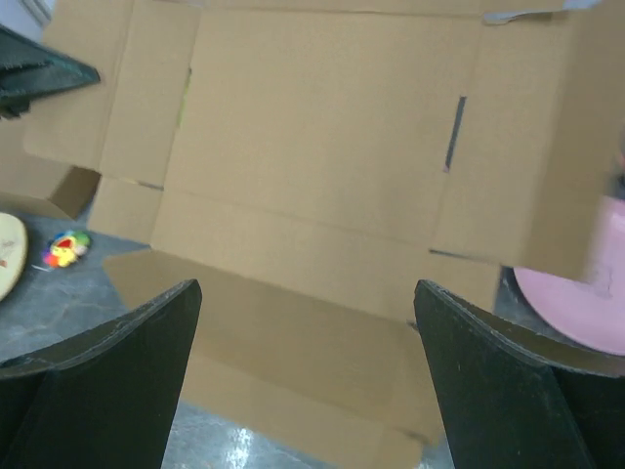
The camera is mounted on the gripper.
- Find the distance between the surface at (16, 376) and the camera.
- About 6.0 centimeters.
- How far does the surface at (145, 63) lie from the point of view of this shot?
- About 35.5 centimeters.
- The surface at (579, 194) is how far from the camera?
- About 24.1 centimeters.
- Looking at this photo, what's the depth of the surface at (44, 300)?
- About 56.7 centimeters.
